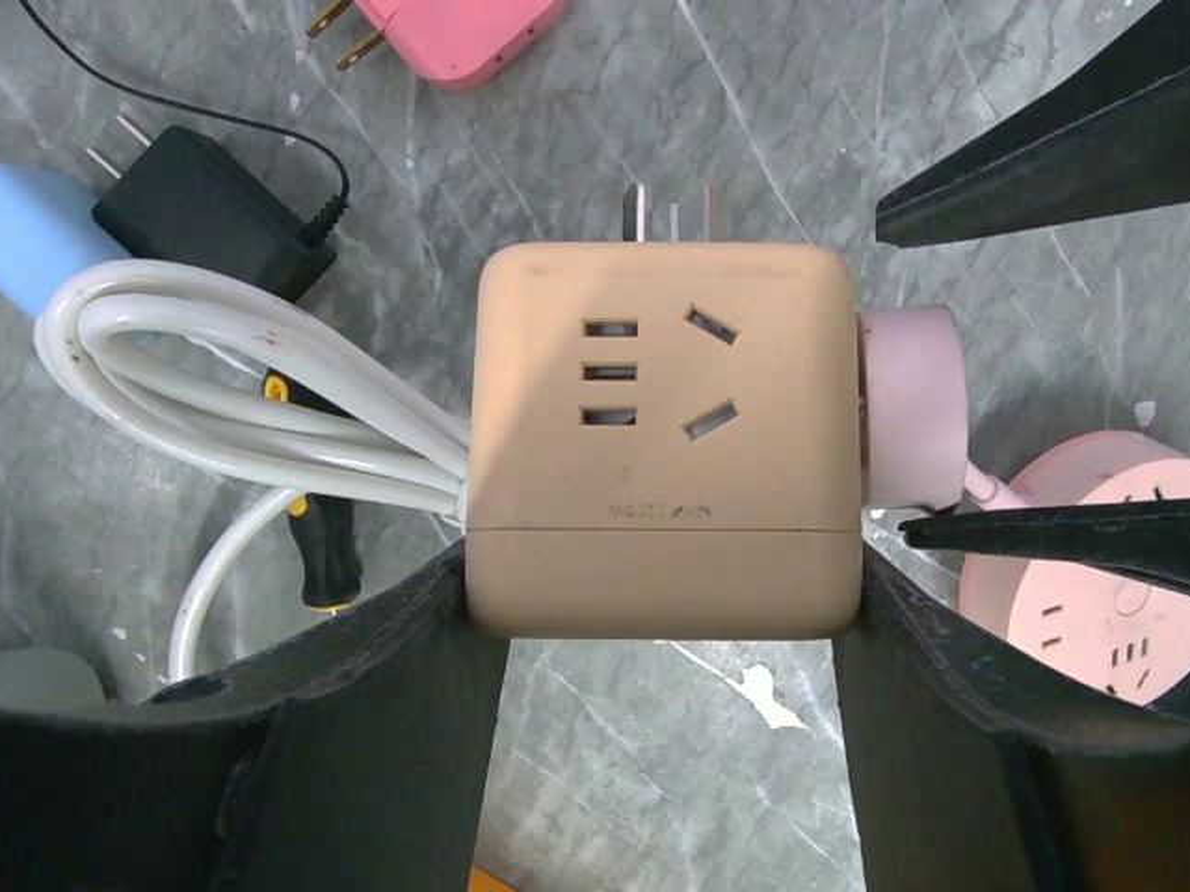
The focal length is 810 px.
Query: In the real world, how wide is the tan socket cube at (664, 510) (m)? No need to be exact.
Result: Just about 0.05 m.
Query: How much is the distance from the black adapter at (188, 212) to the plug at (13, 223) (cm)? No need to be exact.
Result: My estimate is 4 cm.
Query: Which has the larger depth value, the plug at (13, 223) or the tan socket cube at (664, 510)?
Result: The plug lies farther out.
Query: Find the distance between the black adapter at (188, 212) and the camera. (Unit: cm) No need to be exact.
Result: Somewhere near 22 cm.
